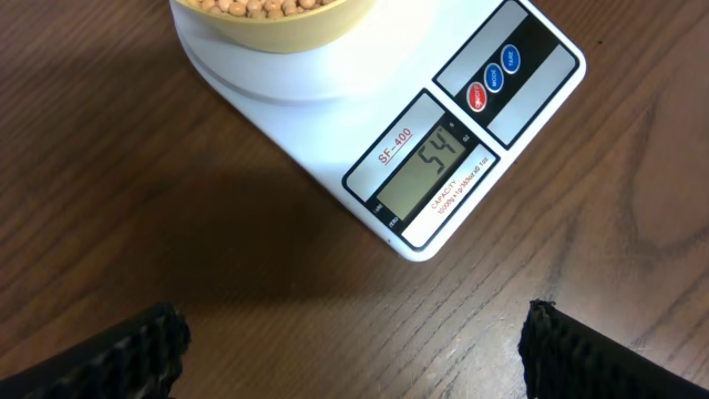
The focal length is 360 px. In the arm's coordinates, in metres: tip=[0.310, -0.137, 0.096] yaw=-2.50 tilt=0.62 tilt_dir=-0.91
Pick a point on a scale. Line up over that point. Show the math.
Scale: at (404, 110)
Going straight down, the gripper lands at: (358, 293)
Gap right in the picture ≈ 0.023 m
Gap up in the picture ≈ 0.095 m
Picture right, in the arm's axes = (cos(yaw), sin(yaw)) = (cos(-2.50), sin(-2.50)) = (-0.801, -0.598)
Picture up, in the arm's axes = (-sin(yaw), cos(yaw)) = (0.598, -0.801)
Move = gap right × picture right + gap up × picture up = 0.023 × (-0.801, -0.598) + 0.095 × (0.598, -0.801) = (0.038, -0.090) m
Goal = tip + move = (0.310, -0.137) + (0.038, -0.090) = (0.348, -0.227) m
Length of the move = √(0.038² + (-0.090)²) = 0.098 m
Lined up before moving (within 0.02 m)? 0.098 ≥ 0.02, so no
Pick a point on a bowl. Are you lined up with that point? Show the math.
Bowl: at (301, 32)
Going straight down, the gripper lands at: (358, 293)
Gap right in the picture ≈ -0.023 m
Gap up in the picture ≈ 0.110 m
Picture right, in the arm's axes = (cos(yaw), sin(yaw)) = (cos(-2.50), sin(-2.50)) = (-0.801, -0.598)
Picture up, in the arm's axes = (-sin(yaw), cos(yaw)) = (0.598, -0.801)
Move = gap right × picture right + gap up × picture up = -0.023 × (-0.801, -0.598) + 0.110 × (0.598, -0.801) = (0.084, -0.074) m
Goal = tip + move = (0.310, -0.137) + (0.084, -0.074) = (0.394, -0.211) m
Length of the move = √(0.084² + (-0.074)²) = 0.112 m
Lined up (within 0.02 m)? 0.112 ≥ 0.02, so no
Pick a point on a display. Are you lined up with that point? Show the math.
Display: at (422, 172)
Going straight down, the gripper lands at: (358, 293)
Gap right in the picture ≈ 0.033 m
Gap up in the picture ≈ 0.063 m
Picture right, in the arm's axes = (cos(yaw), sin(yaw)) = (cos(-2.50), sin(-2.50)) = (-0.801, -0.598)
Picture up, in the arm's axes = (-sin(yaw), cos(yaw)) = (0.598, -0.801)
Move = gap right × picture right + gap up × picture up = 0.033 × (-0.801, -0.598) + 0.063 × (0.598, -0.801) = (0.011, -0.070) m
Goal = tip + move = (0.310, -0.137) + (0.011, -0.070) = (0.321, -0.207) m
Length of the move = √(0.011² + (-0.070)²) = 0.071 m
Lined up (within 0.02 m)? 0.071 ≥ 0.02, so no
